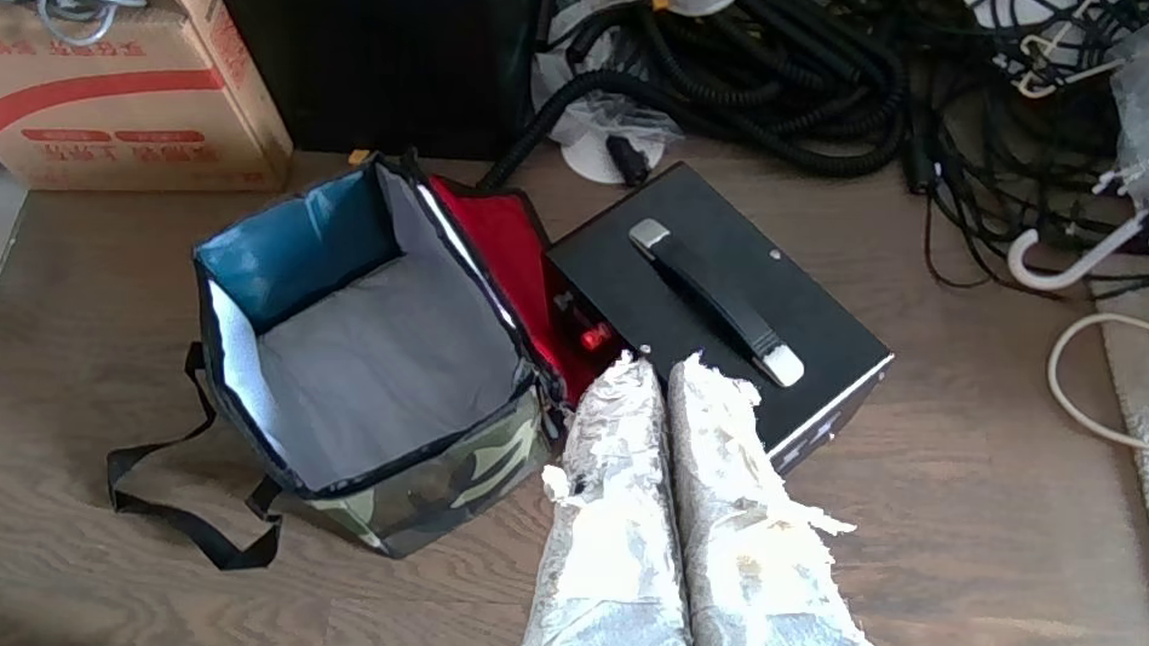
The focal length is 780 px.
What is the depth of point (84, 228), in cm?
88.4
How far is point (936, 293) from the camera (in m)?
0.824
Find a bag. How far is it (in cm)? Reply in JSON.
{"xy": [395, 381], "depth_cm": 79.3}
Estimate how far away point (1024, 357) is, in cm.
79.1
